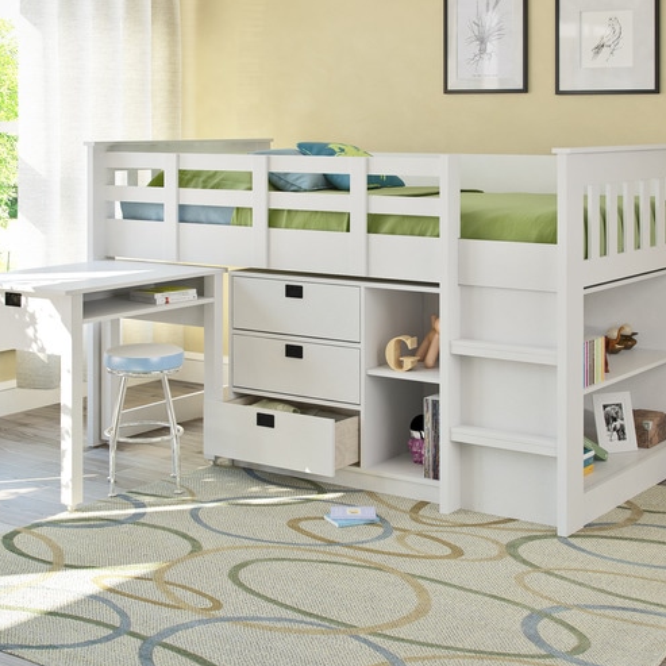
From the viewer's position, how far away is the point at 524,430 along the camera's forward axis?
11.0ft

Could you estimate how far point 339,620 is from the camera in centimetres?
267

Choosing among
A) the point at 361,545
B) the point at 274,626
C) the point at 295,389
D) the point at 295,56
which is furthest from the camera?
the point at 295,56

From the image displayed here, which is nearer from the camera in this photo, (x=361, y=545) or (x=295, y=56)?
(x=361, y=545)

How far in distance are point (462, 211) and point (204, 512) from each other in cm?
110

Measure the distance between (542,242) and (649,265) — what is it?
53 cm

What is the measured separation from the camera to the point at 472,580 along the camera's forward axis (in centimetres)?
292

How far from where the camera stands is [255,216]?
378 centimetres

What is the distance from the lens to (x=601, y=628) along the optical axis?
264 cm

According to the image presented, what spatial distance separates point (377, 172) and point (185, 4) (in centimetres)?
192

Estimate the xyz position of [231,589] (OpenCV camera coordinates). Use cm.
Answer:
(-23, 59, 284)

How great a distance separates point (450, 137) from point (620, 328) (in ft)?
3.31

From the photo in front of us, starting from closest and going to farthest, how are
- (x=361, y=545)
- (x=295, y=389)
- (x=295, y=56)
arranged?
(x=361, y=545)
(x=295, y=389)
(x=295, y=56)

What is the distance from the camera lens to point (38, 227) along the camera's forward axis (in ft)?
14.5

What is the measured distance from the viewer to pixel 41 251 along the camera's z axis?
14.5ft

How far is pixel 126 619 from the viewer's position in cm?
265

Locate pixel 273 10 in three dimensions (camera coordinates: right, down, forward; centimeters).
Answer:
(-23, -127, 483)

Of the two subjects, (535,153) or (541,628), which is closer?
(541,628)

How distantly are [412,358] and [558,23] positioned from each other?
1361mm

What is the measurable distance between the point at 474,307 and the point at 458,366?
0.56ft

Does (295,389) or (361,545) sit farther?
(295,389)

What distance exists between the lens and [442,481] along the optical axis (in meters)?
3.43

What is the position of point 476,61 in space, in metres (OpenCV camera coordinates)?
(0.50, -0.96, 4.33)
